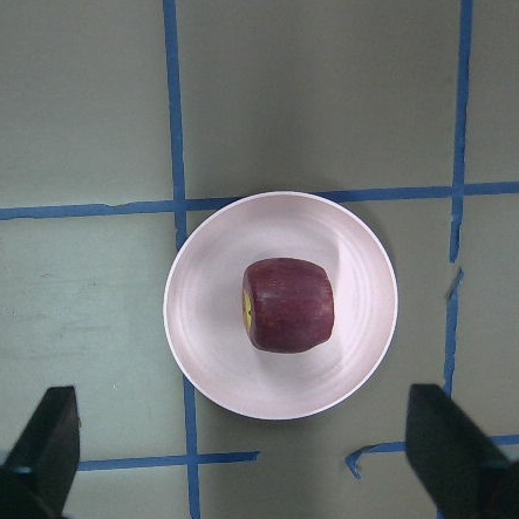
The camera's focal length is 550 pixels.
The breadth of the plate is about 19.5 cm.
Between the apple and the plate, the nearer to the camera turns out to be the apple.
